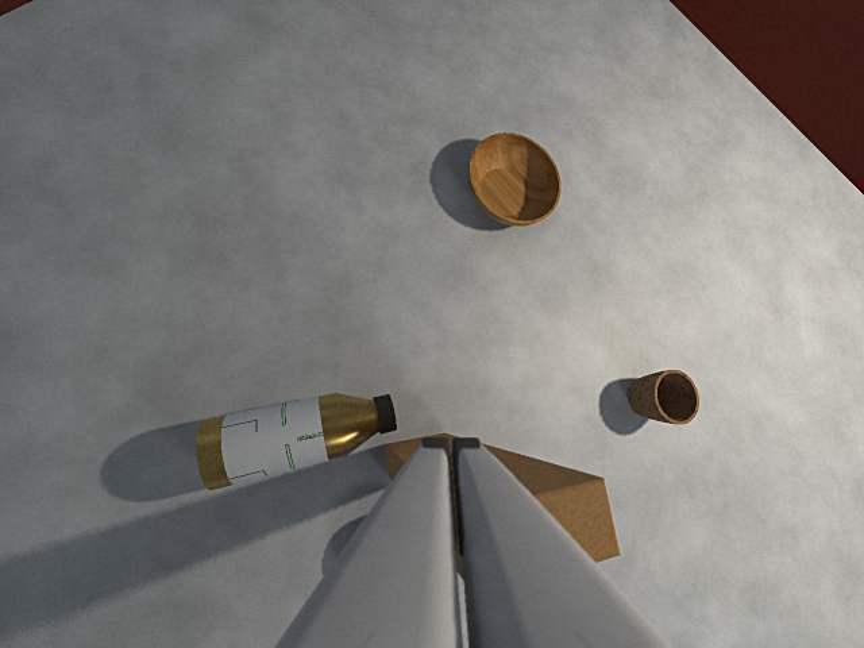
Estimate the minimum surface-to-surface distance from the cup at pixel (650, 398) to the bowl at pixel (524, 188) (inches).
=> 7.4 inches
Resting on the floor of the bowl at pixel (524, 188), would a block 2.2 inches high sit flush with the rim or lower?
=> no
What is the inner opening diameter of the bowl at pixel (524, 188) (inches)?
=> 3.7 inches
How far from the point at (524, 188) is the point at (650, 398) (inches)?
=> 9.8 inches
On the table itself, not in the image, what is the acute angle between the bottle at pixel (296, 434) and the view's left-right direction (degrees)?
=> 12°
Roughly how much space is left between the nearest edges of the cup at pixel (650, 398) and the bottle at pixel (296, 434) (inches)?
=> 9.5 inches
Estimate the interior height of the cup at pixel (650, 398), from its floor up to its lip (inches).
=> 1.5 inches
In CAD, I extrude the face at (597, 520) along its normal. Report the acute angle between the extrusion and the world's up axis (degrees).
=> 0°
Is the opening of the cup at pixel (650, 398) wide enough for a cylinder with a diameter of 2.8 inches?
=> no
